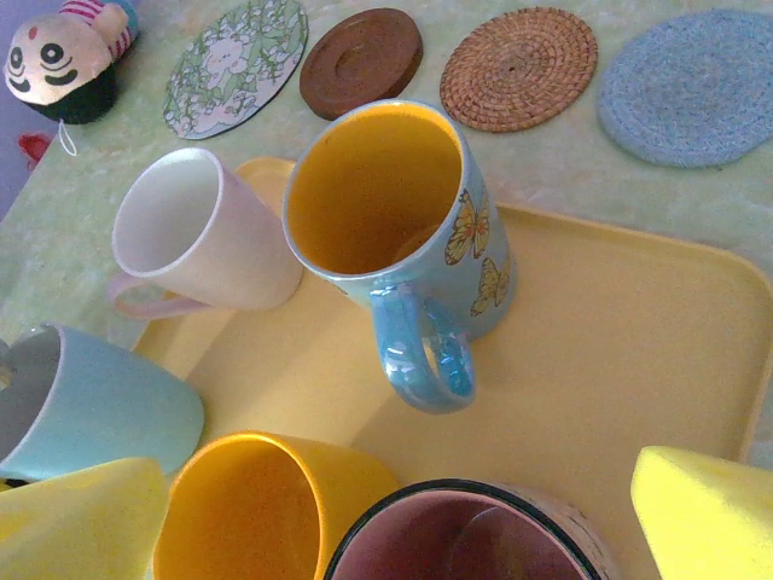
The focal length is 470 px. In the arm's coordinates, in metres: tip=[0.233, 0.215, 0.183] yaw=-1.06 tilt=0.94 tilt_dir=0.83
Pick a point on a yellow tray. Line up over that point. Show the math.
Yellow tray: at (632, 343)
Where the gripper would land: (471, 485)
Error right in the image ≈ 0.058 m
Error up in the image ≈ 0.069 m
Image right, in the arm's axes = (cos(yaw), sin(yaw)) = (cos(-1.06), sin(-1.06)) = (0.489, -0.872)
Image up, in the arm's axes = (-sin(yaw), cos(yaw)) = (0.872, 0.489)
Move = error right · image right + error up · image up = 0.058 · (0.489, -0.872) + 0.069 · (0.872, 0.489) = (0.089, -0.017) m
New position = tip + move = (0.233, 0.215) + (0.089, -0.017) = (0.322, 0.198) m
Distance to move = √(0.089² + (-0.017)²) = 0.091 m
Lined up to begin with (within 0.02 m)? 0.091 ≥ 0.02, so no
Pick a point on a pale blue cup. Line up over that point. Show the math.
Pale blue cup: at (85, 404)
Where the gripper would land: (471, 485)
Error right in the image ≈ -0.200 m
Error up in the image ≈ 0.046 m
Image right, in the arm's axes = (cos(yaw), sin(yaw)) = (cos(-1.06), sin(-1.06)) = (0.489, -0.872)
Image up, in the arm's axes = (-sin(yaw), cos(yaw)) = (0.872, 0.489)
Move = error right · image right + error up · image up = -0.200 · (0.489, -0.872) + 0.046 · (0.872, 0.489) = (-0.058, 0.197) m
New position = tip + move = (0.233, 0.215) + (-0.058, 0.197) = (0.175, 0.412) m
Distance to move = √((-0.058)² + 0.197²) = 0.205 m
Lined up to begin with (within 0.02 m)? 0.205 ≥ 0.02, so no
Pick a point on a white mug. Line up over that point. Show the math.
White mug: at (230, 232)
Where the gripper would land: (471, 485)
Error right in the image ≈ -0.128 m
Error up in the image ≈ 0.134 m
Image right, in the arm's axes = (cos(yaw), sin(yaw)) = (cos(-1.06), sin(-1.06)) = (0.489, -0.872)
Image up, in the arm's axes = (-sin(yaw), cos(yaw)) = (0.872, 0.489)
Move = error right · image right + error up · image up = -0.128 · (0.489, -0.872) + 0.134 · (0.872, 0.489) = (0.054, 0.177) m
New position = tip + move = (0.233, 0.215) + (0.054, 0.177) = (0.287, 0.392) m
Distance to move = √(0.054² + 0.177²) = 0.185 m
Lined up to begin with (within 0.02 m)? 0.185 ≥ 0.02, so no
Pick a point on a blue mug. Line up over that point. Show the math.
Blue mug: at (390, 216)
Where the gripper would land: (471, 485)
Error right in the image ≈ -0.054 m
Error up in the image ≈ 0.152 m
Image right, in the arm's axes = (cos(yaw), sin(yaw)) = (cos(-1.06), sin(-1.06)) = (0.489, -0.872)
Image up, in the arm's axes = (-sin(yaw), cos(yaw)) = (0.872, 0.489)
Move = error right · image right + error up · image up = -0.054 · (0.489, -0.872) + 0.152 · (0.872, 0.489) = (0.106, 0.121) m
New position = tip + move = (0.233, 0.215) + (0.106, 0.121) = (0.339, 0.336) m
Distance to move = √(0.106² + 0.121²) = 0.161 m
Lined up to begin with (within 0.02 m)? 0.161 ≥ 0.02, so no
